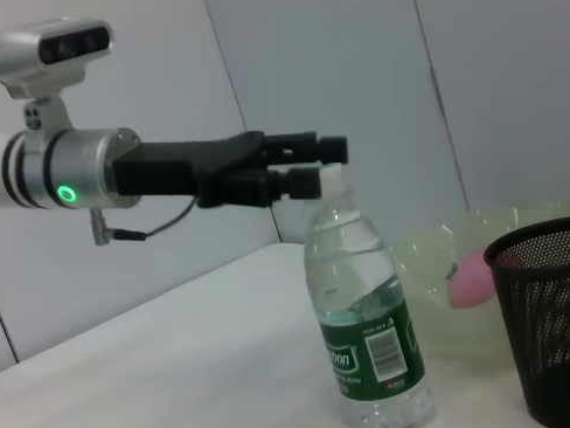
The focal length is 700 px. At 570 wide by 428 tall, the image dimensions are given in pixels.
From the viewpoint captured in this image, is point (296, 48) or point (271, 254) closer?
point (296, 48)

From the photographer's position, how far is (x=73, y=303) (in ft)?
3.02

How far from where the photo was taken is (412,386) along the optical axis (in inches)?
18.16

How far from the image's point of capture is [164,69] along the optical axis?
3.201 ft

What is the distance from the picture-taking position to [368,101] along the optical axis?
0.79 m

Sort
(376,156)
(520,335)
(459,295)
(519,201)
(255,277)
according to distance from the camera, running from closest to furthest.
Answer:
(520,335) < (459,295) < (519,201) < (376,156) < (255,277)

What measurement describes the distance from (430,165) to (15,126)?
1.670 feet

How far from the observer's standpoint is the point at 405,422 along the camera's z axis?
46.3cm

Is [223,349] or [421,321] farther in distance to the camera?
[223,349]

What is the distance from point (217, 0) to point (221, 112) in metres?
0.15

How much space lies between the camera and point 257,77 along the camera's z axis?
37.86 inches

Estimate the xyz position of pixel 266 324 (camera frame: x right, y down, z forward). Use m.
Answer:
(-0.019, 0.115, 0.741)

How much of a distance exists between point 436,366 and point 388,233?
31.8cm

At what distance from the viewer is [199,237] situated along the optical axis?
1.01 metres

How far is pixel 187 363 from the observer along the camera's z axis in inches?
27.72

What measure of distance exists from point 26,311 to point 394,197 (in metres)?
0.48

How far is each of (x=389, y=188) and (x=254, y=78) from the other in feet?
0.89

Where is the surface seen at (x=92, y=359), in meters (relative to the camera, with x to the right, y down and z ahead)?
(-0.217, 0.164, 0.801)

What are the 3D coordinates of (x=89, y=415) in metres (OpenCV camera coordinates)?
(-0.179, 0.184, 0.652)

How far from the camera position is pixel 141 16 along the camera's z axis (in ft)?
3.14

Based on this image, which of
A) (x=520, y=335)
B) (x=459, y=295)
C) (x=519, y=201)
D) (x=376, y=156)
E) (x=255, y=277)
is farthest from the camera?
(x=255, y=277)
